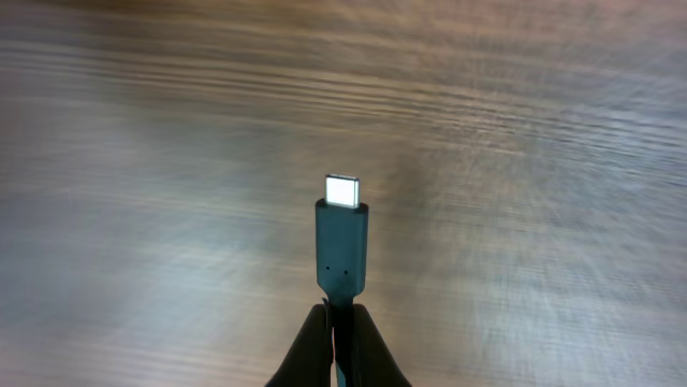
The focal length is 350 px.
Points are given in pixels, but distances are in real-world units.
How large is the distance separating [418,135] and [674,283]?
10.3 cm

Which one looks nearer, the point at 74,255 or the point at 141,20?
the point at 141,20

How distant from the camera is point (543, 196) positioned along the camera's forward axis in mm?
111

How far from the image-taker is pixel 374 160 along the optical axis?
110mm

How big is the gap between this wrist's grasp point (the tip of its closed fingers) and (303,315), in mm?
40

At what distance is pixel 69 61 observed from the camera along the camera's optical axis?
0.349ft

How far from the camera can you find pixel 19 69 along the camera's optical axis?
10.8cm

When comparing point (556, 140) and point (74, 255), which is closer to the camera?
point (556, 140)

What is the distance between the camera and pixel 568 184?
10.9cm

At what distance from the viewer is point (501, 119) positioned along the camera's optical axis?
0.341ft

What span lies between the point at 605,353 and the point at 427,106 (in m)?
0.116

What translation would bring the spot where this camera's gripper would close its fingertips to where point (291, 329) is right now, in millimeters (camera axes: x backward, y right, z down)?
(-39, -19, 18)

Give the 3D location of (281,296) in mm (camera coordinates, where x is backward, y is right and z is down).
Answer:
(-129, -22, 38)

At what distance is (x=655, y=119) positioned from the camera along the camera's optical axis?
0.102 m

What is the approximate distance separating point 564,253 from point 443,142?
0.058 metres

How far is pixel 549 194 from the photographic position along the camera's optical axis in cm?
11.1

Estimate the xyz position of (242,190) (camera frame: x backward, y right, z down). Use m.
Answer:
(-0.116, -0.033, -0.001)

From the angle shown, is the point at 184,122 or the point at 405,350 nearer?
the point at 184,122

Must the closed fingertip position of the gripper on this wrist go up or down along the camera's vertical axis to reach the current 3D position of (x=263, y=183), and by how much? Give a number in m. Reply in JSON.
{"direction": "up", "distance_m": 0.038}

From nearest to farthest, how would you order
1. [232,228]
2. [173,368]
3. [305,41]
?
[305,41] → [232,228] → [173,368]

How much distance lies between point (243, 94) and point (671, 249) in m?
0.148

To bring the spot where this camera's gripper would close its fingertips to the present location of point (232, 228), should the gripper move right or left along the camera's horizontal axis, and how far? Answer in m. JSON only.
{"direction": "left", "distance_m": 0.037}

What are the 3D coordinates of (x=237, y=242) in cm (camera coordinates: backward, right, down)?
(-12.3, -3.6, 1.8)

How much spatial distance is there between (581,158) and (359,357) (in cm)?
9.2

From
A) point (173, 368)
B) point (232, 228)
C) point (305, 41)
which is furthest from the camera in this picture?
point (173, 368)

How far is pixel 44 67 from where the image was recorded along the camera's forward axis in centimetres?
10.7

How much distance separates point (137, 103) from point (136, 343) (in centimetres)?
9.7
